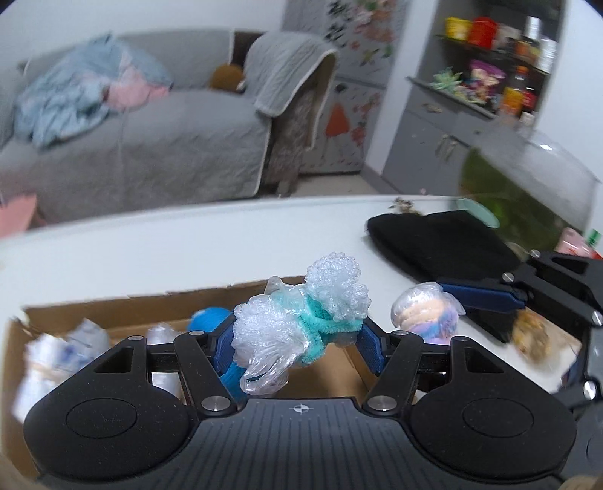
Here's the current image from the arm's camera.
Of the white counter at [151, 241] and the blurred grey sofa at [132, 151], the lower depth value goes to the white counter.
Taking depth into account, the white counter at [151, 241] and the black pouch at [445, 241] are 0.371 metres apart.
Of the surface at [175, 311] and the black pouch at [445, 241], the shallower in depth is the surface at [175, 311].
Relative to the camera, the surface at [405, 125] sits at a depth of 1.272 metres.
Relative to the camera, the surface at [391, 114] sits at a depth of 1.337 metres.
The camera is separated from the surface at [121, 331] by 0.207 metres.
